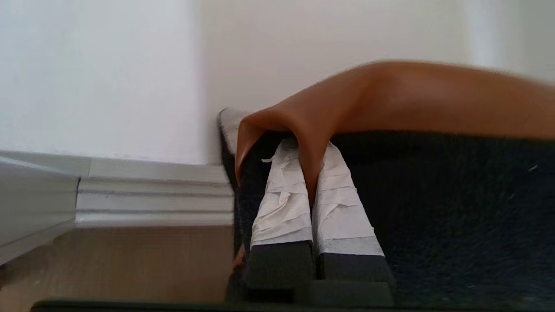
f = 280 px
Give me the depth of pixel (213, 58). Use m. 0.242 metres
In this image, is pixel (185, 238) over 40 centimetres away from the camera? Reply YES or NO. YES
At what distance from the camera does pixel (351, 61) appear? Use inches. 12.9 inches
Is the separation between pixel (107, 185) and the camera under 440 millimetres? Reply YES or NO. NO
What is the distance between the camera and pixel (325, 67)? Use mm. 307 millimetres
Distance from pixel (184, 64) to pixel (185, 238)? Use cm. 58.7 centimetres
